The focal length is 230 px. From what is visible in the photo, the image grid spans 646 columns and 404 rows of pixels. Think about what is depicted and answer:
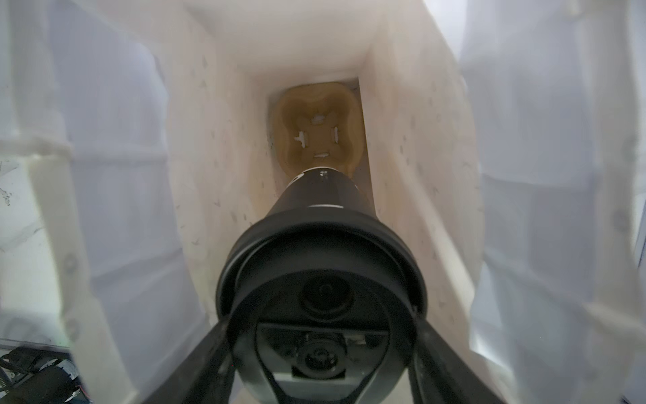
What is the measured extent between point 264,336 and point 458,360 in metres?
0.054

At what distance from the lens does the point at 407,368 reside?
0.248ft

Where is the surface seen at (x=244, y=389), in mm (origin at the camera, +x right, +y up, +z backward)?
(-28, -68, -85)

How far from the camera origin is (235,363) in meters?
0.073

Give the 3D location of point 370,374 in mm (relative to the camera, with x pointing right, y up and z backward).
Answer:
(18, -57, -77)

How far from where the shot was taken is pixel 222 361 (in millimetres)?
65

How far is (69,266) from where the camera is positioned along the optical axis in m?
0.073

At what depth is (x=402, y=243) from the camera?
0.241ft

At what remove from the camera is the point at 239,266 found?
2.84 inches

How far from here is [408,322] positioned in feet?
0.228

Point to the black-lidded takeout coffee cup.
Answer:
(320, 195)

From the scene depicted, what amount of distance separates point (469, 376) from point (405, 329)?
19 millimetres

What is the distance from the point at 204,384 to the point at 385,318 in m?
0.052

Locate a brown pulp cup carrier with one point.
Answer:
[316, 115]

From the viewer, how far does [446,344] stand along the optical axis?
0.062 metres
